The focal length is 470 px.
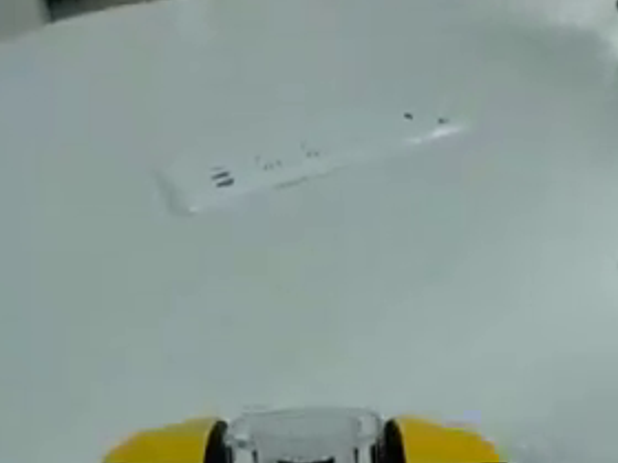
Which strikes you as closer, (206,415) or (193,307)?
(206,415)

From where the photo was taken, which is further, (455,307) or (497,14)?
(497,14)

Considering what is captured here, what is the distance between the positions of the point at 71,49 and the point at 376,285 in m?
0.547

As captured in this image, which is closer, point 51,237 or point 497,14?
point 51,237

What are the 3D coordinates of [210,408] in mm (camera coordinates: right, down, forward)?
(-49, 90, 222)

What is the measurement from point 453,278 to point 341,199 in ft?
0.338

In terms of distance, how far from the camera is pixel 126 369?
0.768 feet

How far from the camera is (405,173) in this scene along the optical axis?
37.6cm

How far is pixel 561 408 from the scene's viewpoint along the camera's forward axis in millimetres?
225

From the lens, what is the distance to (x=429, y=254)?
0.310m

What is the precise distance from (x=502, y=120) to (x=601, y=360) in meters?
0.290

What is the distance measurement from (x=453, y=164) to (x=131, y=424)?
320mm

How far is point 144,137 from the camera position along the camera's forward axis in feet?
1.306

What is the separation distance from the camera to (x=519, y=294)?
286 mm

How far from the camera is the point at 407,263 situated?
304mm

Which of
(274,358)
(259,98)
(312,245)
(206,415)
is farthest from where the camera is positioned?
(259,98)

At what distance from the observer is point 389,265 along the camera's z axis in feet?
0.989

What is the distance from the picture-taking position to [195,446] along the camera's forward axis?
93 millimetres

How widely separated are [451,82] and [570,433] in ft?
1.364

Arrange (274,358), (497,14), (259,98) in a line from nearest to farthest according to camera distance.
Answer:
(274,358)
(259,98)
(497,14)

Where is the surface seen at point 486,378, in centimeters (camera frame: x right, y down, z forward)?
(10.0, 8.3, 24.1)

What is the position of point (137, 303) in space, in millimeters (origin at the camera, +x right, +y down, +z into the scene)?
(-103, 44, 267)

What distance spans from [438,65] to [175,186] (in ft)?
1.247
